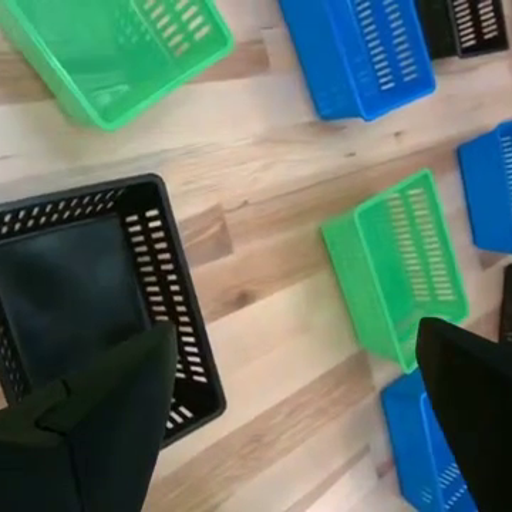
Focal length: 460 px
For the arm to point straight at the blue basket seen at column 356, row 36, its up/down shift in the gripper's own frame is 11cm up.
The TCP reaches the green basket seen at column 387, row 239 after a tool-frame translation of 12cm right, 9cm down and 35cm forward.
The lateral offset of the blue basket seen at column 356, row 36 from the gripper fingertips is 9cm right.
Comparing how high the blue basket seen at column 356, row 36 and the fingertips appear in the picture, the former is higher.
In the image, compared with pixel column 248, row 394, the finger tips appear higher.
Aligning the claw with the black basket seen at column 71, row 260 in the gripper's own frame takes 13cm left and 4cm down.
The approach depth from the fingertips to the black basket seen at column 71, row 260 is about 18cm.
